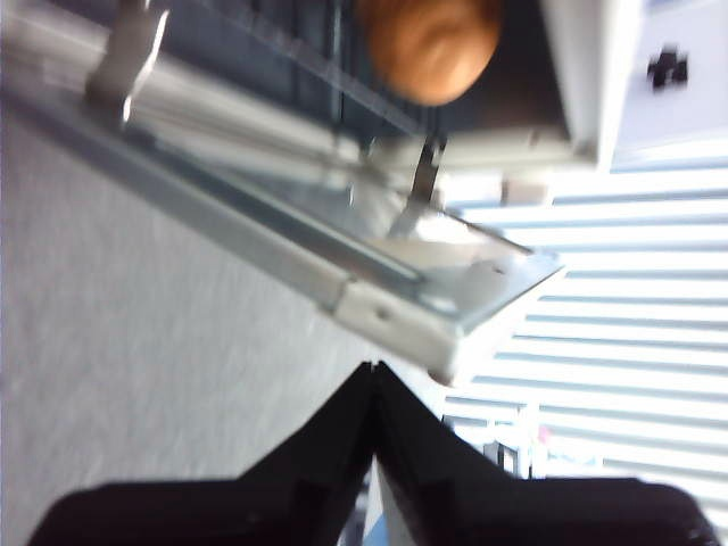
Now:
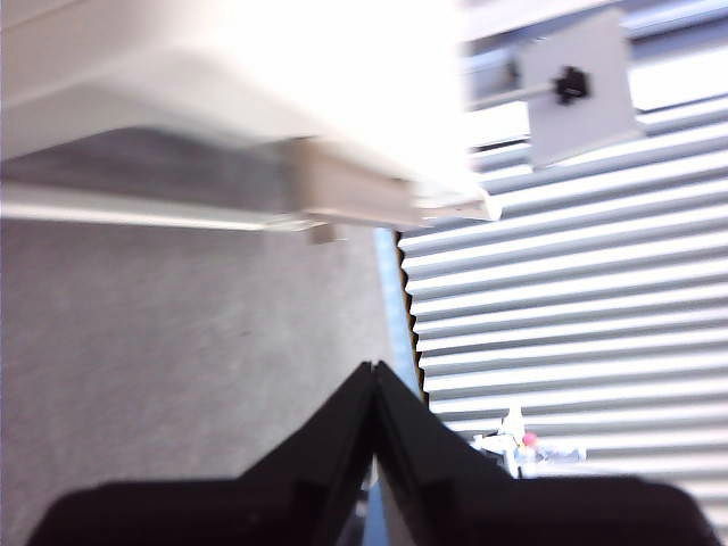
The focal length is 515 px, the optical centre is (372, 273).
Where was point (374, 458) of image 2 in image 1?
on the gripper
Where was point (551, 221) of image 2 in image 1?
[599, 218]
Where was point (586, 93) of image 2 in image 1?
[684, 81]
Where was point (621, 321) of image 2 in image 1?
[658, 330]
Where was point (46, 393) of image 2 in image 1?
[127, 335]
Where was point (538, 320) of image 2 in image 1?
[570, 318]
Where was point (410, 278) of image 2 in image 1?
hidden
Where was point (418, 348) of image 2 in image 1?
hidden
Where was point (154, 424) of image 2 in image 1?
[227, 383]
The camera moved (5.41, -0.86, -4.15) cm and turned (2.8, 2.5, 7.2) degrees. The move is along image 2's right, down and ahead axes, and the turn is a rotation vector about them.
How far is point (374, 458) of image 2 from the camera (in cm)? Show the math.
In image 1: it moves with the camera, so can't triangulate
Depth ≈ 12.0 cm
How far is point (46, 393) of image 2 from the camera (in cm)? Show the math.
In image 1: (127, 335)
Lens distortion: small
With the camera's turn undone = (127, 335) rotated by (-2.8, -2.5, -7.2) degrees = (108, 395)
Disparity in x = 108 − 46 = 62 px
Pixels from centre = 108 − 372 = -264 px
Depth = (focal length × move right − pixels from centre × move ahead) ÷ disparity = (515 × 5.41 − (-264) × (-4.15)) ÷ 62 = (2786.15 − 1095.6) ÷ 62 = 1690.55 ÷ 62 = 27.3 cm
